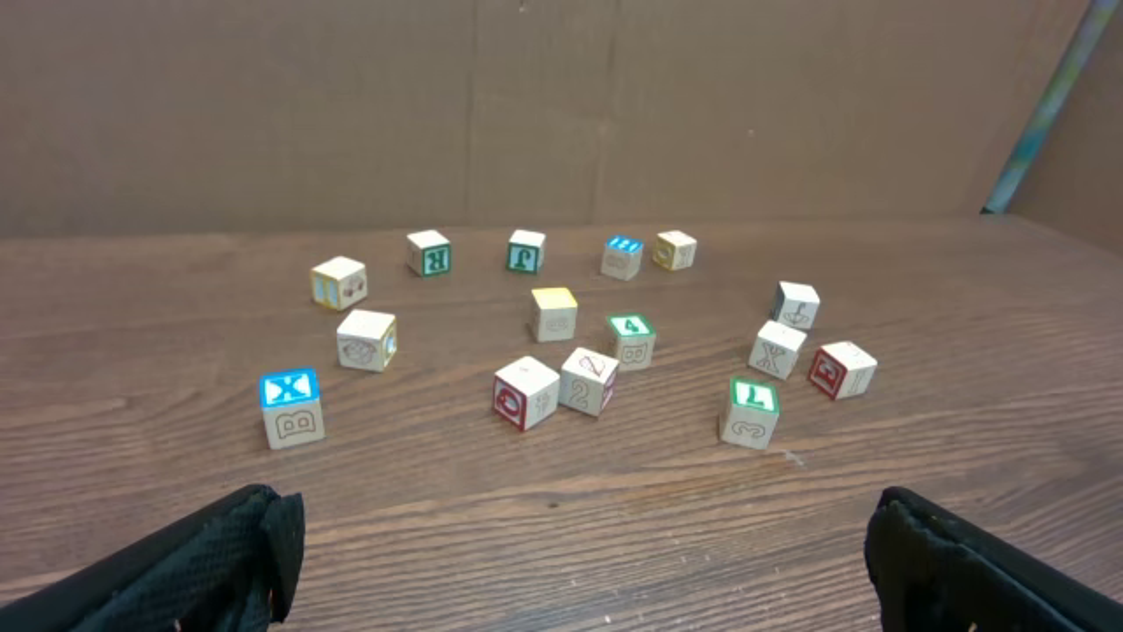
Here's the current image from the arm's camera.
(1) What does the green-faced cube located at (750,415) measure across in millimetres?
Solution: 31 mm
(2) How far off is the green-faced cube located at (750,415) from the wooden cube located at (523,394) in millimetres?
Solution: 141 mm
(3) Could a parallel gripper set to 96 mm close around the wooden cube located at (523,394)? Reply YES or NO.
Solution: YES
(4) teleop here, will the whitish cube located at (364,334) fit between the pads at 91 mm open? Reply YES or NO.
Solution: YES
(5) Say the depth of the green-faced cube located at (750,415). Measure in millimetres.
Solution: 355 mm
